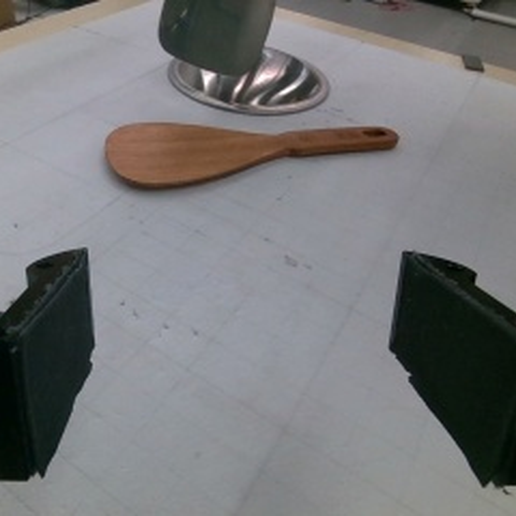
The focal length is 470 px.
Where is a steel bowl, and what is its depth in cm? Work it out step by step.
Position in the image: (282, 89)
Opposite edges: (170, 80), (325, 80)
Size in the image = 325 - 170 = 155 px
Actual size ~ 14.5 cm
Depth = focal length * actual size / size in the image = 470 * 14.5 / 155 = 44.0 cm
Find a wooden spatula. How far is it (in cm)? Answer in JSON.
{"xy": [162, 155], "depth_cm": 31.5}
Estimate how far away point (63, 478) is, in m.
0.17
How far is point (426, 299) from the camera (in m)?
0.09
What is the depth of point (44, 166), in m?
0.31
